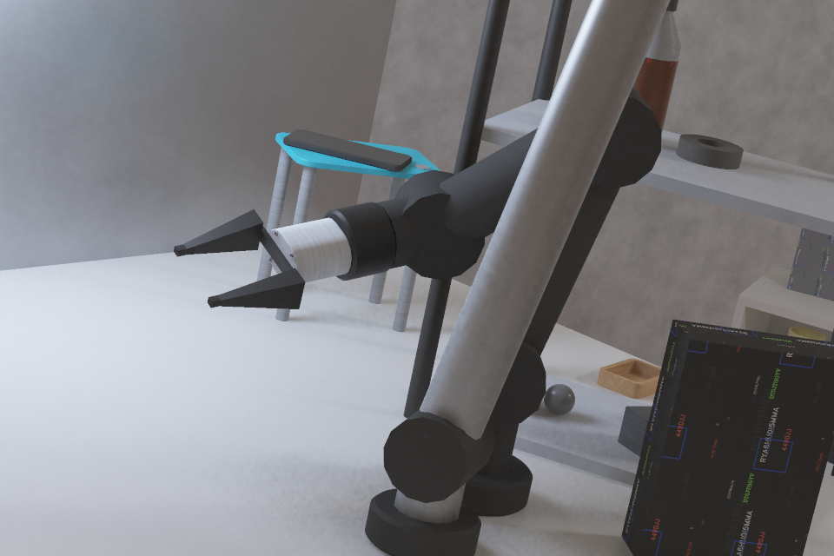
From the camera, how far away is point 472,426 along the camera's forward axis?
206.7 centimetres

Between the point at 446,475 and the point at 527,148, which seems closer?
the point at 446,475

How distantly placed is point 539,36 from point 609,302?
0.687 m

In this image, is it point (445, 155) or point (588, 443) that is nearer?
point (588, 443)

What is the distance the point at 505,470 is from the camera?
225.4 cm

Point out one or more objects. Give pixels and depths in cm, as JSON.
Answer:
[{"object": "ball", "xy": [559, 399], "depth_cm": 251.0}]

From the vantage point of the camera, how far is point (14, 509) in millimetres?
2020

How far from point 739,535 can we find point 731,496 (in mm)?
43

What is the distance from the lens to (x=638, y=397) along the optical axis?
2689 mm

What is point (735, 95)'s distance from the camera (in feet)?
17.146

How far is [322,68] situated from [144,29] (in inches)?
13.37

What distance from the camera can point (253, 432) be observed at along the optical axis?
2.328m

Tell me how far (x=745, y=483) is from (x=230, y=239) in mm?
560

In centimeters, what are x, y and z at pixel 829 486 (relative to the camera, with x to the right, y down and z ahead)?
(46.1, 23.2, 252.2)

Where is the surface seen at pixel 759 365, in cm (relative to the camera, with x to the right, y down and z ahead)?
(32.6, 8.3, 214.9)

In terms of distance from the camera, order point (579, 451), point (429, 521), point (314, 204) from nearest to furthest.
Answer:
point (429, 521) → point (579, 451) → point (314, 204)

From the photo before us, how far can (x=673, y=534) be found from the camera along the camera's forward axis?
7.183ft

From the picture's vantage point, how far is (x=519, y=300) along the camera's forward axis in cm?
202.2
